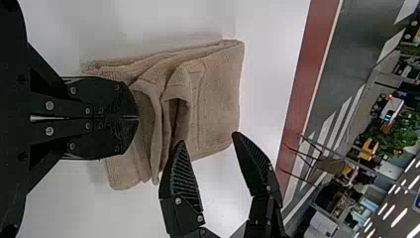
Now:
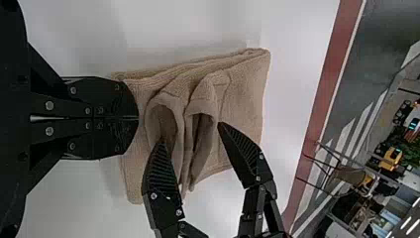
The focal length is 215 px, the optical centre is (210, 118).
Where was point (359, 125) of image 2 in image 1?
[339, 118]
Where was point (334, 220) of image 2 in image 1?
[317, 210]
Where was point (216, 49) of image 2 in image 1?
[192, 39]
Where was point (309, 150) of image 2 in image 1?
[292, 142]
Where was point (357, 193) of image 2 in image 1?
[338, 183]
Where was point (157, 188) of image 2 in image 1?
moved
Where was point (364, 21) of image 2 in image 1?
[342, 17]
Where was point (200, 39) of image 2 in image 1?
[176, 29]
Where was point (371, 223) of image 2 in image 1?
[352, 211]
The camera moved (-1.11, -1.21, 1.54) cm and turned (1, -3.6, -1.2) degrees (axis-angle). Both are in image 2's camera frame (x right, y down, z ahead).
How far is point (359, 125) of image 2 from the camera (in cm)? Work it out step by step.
In image 1: (339, 118)
Lens distortion: small
With the camera's turn undone = (339, 118) rotated by (-1, 3.6, 1.2) degrees = (358, 125)
Disparity in x = 358 - 359 = -1 px, too small to triangulate
Depth ≈ 484.0 cm
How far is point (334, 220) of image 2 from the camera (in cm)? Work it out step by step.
In image 1: (317, 210)
Lens distortion: small
With the camera's turn undone = (317, 210) rotated by (-1, 3.6, 1.2) degrees = (333, 220)
Disparity in x = 333 - 334 = -1 px, too small to triangulate
Depth ≈ 759.0 cm
